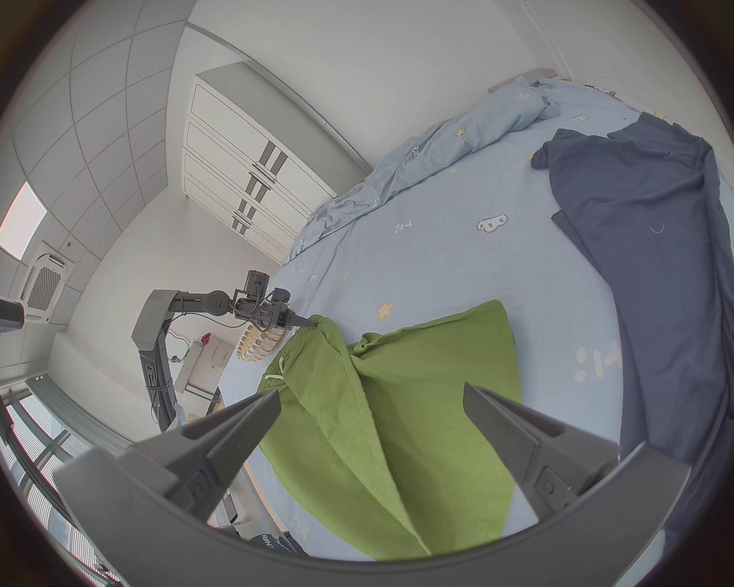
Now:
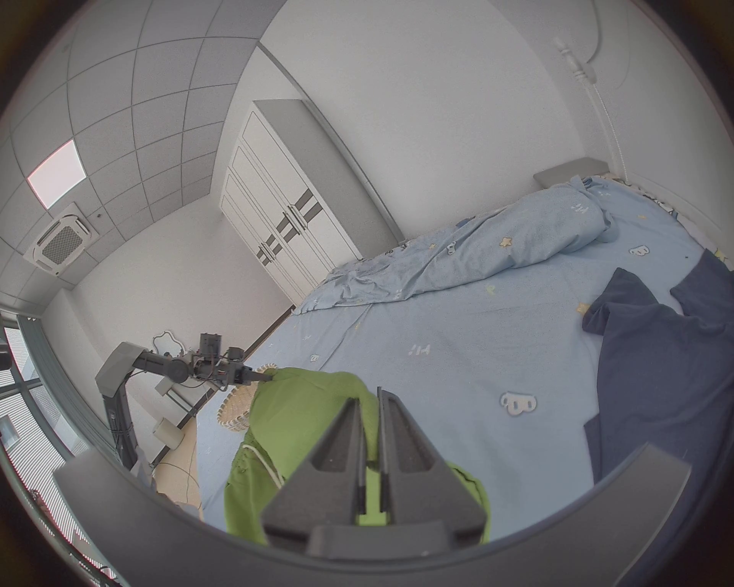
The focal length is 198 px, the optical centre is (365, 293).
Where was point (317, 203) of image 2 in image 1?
[281, 152]
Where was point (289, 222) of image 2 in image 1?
[257, 181]
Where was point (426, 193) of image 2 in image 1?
[386, 123]
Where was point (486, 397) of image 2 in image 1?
[465, 229]
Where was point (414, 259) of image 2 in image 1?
[385, 172]
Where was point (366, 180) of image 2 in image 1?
[324, 122]
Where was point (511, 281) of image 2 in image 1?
[471, 160]
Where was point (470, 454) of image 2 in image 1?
[463, 266]
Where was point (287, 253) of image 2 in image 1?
[262, 213]
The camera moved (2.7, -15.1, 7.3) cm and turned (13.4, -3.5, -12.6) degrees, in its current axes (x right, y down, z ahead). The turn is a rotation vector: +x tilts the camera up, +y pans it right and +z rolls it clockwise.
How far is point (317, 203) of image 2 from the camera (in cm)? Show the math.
Match in image 1: (281, 152)
Lens distortion: too large to triangulate
Depth ≈ 132.7 cm
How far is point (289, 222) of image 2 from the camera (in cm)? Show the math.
Match in image 1: (257, 181)
Lens distortion: too large to triangulate
Depth ≈ 159.7 cm
